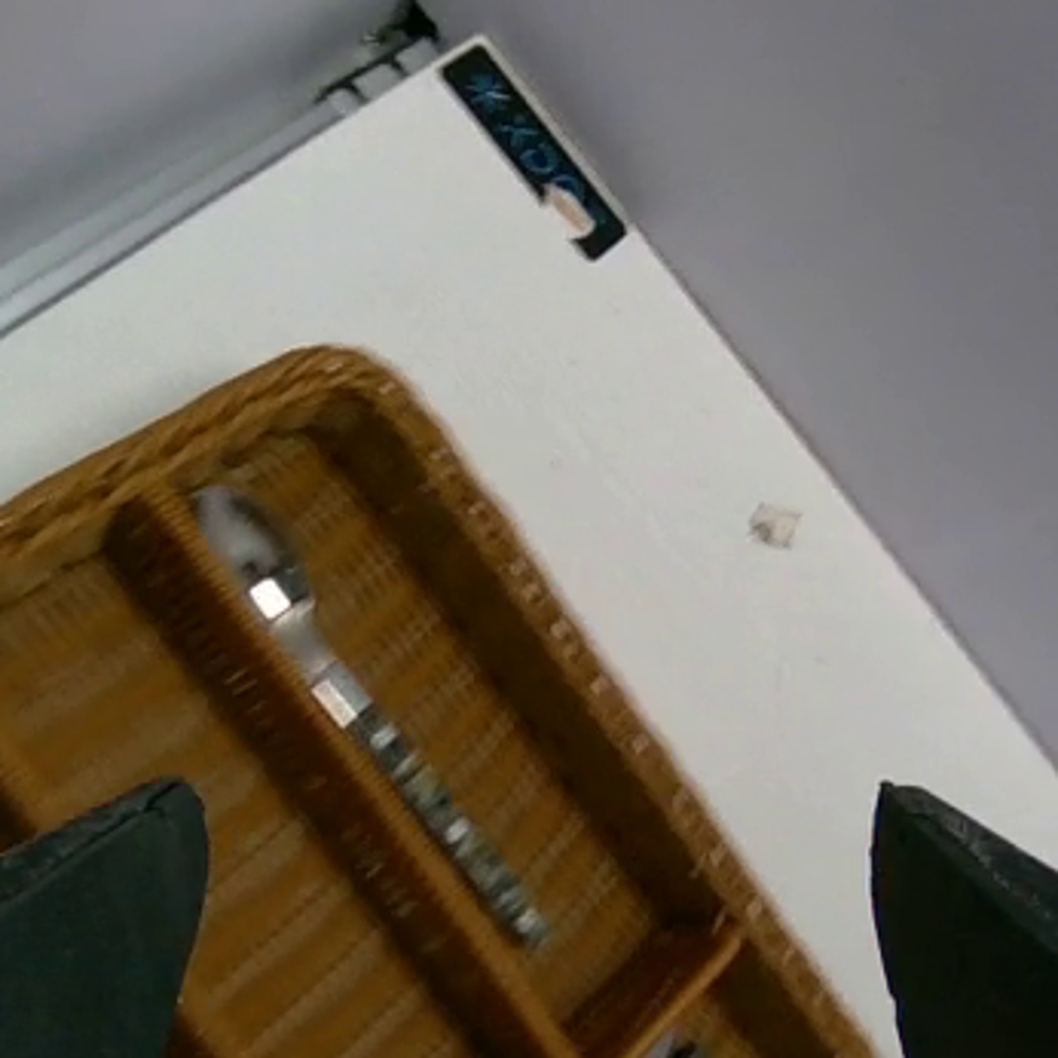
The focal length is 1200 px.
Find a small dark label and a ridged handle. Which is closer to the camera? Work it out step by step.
Small dark label: at (530, 169), depth ≈ 55.6 cm
Ridged handle: at (371, 735), depth ≈ 44.4 cm
Comparison: 44.4 < 55.6
Answer: ridged handle
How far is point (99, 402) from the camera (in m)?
0.436
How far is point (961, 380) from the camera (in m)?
0.539
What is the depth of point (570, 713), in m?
0.462
